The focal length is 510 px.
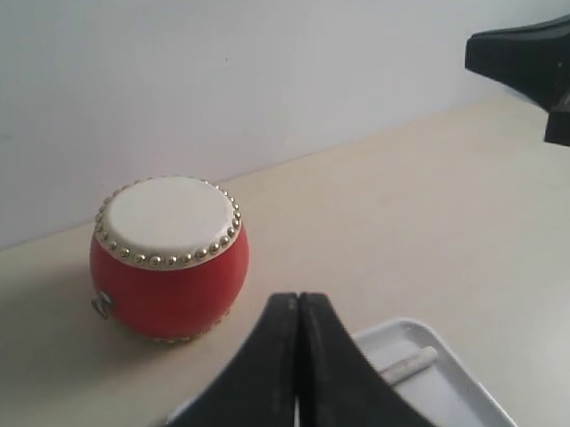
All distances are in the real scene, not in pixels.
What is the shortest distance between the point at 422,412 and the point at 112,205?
316mm

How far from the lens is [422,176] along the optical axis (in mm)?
732

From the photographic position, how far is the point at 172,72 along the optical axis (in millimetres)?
549

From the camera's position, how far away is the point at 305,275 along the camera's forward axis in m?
0.552

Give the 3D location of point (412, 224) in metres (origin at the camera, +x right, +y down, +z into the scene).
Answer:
(0.162, 0.014, 0.641)

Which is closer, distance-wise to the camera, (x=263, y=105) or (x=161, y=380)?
(x=161, y=380)

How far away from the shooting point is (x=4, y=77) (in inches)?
17.99

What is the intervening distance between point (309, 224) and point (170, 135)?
0.197 m

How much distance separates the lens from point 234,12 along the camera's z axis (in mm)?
552

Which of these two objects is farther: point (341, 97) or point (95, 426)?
point (341, 97)

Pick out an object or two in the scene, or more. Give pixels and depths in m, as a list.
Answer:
- drum [168, 256]: 0.409 m

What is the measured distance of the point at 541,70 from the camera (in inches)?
12.49

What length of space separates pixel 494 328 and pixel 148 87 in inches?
17.16

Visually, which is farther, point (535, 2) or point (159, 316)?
point (535, 2)

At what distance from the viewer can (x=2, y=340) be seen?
18.01 inches

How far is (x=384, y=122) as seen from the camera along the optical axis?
2.700 feet

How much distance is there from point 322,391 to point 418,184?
668 millimetres

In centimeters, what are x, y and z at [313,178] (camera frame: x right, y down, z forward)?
(4.0, -4.8, 70.6)
